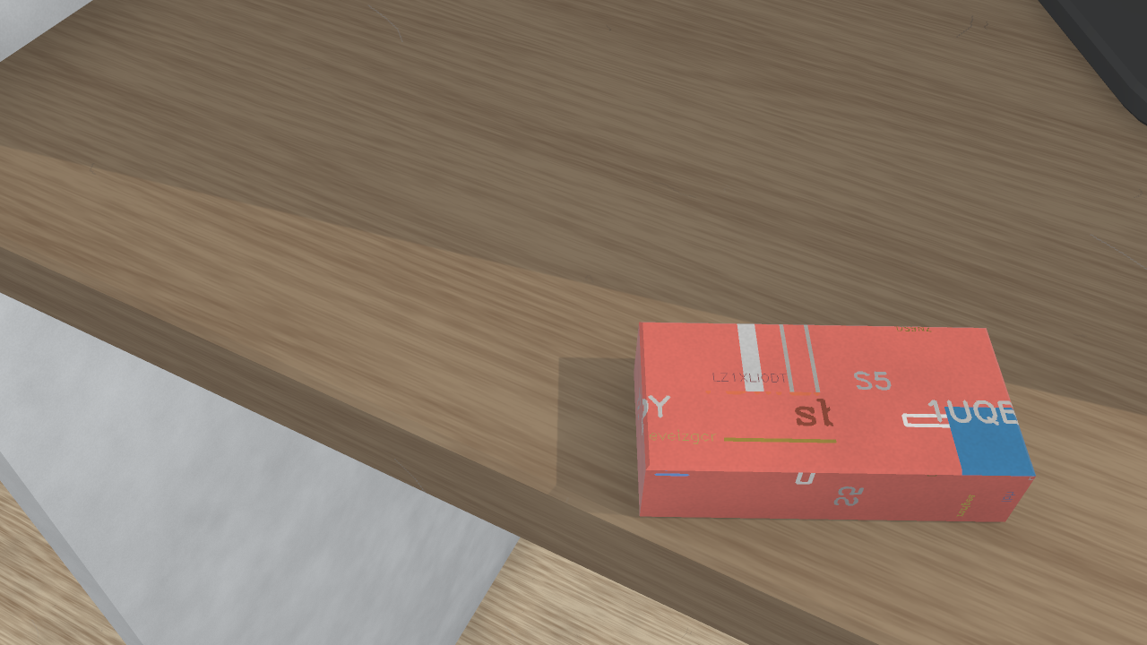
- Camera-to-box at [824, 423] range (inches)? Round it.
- About 9 inches.
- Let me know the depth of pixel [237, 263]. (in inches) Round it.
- I'd say 11 inches.
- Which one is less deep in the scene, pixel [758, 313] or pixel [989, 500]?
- Pretty sure it's pixel [989, 500].
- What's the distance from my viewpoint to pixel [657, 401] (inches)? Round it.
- 9 inches from the camera.
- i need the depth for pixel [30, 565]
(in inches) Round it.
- Approximately 43 inches.
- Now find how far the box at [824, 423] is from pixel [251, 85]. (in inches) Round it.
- It comes to 8 inches.
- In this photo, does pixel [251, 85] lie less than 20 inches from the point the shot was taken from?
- yes
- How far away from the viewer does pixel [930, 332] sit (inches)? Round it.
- 9 inches, roughly.
